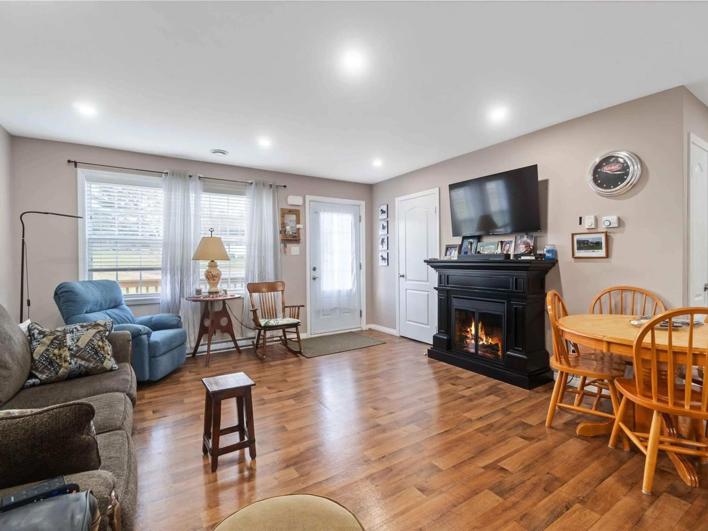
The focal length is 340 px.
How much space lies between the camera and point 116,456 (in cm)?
139

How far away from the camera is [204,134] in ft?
11.5

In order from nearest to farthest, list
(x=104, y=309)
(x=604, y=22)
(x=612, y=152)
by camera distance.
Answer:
1. (x=604, y=22)
2. (x=612, y=152)
3. (x=104, y=309)

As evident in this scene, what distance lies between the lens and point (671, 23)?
1.85m

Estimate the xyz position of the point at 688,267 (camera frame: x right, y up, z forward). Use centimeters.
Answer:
(256, -1, 256)

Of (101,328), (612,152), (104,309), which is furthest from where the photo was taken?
(104,309)

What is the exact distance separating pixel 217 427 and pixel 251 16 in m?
2.24

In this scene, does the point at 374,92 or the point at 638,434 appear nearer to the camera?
the point at 638,434

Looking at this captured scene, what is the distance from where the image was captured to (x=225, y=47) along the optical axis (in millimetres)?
2103

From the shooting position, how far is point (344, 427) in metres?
2.44

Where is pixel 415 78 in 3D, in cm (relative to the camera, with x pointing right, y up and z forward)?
(44, 133, 244)

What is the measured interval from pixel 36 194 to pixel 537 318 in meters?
5.21

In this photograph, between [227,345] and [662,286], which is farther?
[227,345]

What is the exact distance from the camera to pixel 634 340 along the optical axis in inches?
68.8

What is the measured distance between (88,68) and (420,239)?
3842 millimetres

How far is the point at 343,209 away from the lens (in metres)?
5.64

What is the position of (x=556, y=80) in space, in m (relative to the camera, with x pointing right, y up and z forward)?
(1.47, 1.34, 2.45)

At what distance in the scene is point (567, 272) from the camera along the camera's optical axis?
3.20m

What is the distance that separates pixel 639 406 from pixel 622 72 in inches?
88.9

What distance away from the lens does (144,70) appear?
234cm

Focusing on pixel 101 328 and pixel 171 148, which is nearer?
pixel 101 328

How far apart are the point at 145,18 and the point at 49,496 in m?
2.15

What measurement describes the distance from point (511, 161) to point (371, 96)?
6.09 ft
